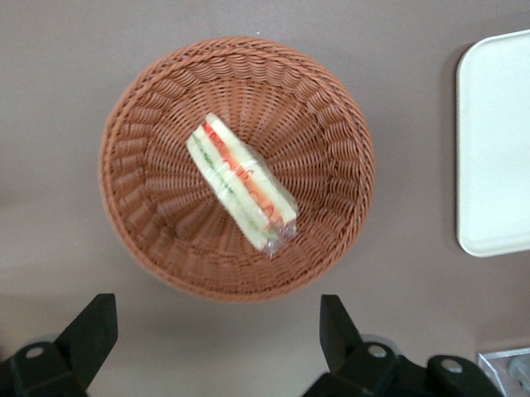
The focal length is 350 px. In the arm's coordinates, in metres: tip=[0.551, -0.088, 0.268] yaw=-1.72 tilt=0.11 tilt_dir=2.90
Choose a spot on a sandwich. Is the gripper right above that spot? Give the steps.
Sandwich: at (241, 184)
Spot straight below the gripper: (234, 196)
Error right in the picture ≈ 0.006 m
Error up in the picture ≈ 0.011 m
Picture right, in the arm's axes = (cos(yaw), sin(yaw)) = (cos(-1.72), sin(-1.72)) = (-0.149, -0.989)
Picture up, in the arm's axes = (-sin(yaw), cos(yaw)) = (0.989, -0.149)
Move = error right · picture right + error up · picture up = 0.006 · (-0.149, -0.989) + 0.011 · (0.989, -0.149) = (0.010, -0.008) m
New position = tip + move = (0.551, -0.088) + (0.010, -0.008) = (0.561, -0.096) m
Distance to move = √(0.010² + (-0.008)²) = 0.013 m
Lined up (within 0.02 m)? 0.013 < 0.02, so yes
